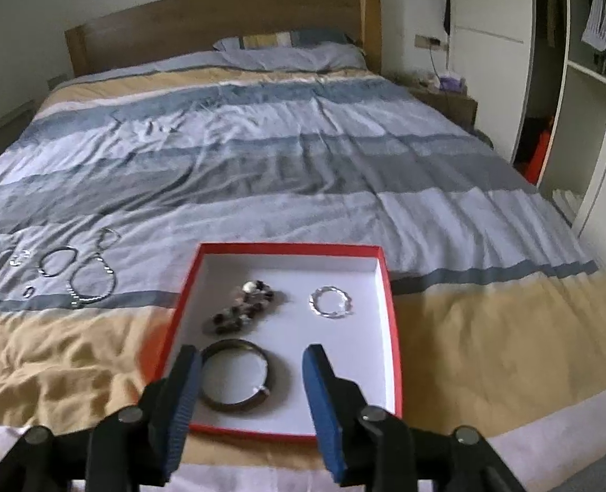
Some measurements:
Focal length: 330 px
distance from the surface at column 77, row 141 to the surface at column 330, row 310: 94 centimetres
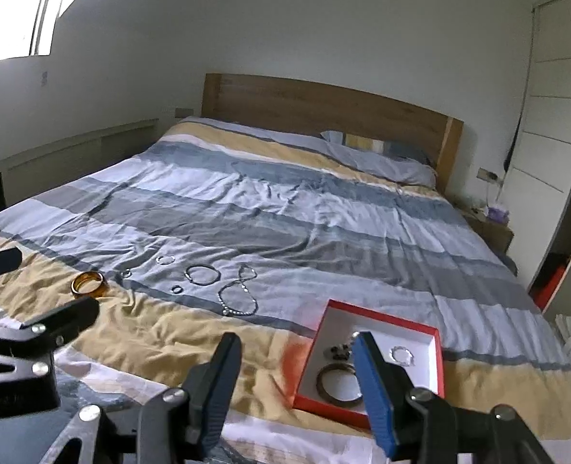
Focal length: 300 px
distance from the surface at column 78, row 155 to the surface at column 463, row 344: 203 centimetres
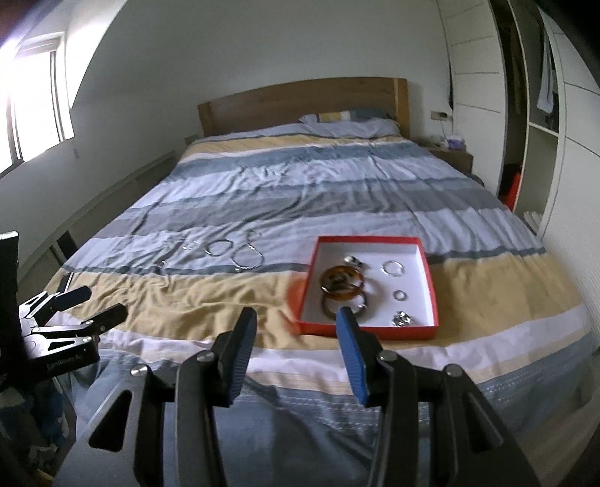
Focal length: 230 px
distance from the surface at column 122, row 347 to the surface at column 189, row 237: 36 centimetres
